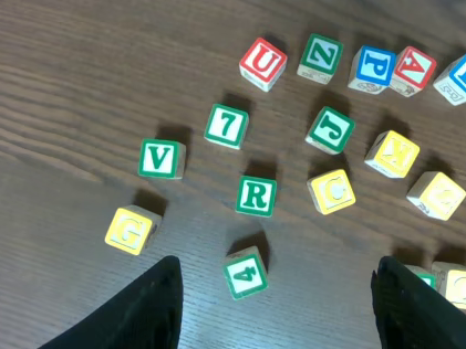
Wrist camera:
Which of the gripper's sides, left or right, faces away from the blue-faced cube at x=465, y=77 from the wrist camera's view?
left
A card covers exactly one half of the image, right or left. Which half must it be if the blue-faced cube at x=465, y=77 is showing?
left
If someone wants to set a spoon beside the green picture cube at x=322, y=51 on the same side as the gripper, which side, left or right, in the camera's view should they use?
left
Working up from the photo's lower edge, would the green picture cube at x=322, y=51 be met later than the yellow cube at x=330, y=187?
yes
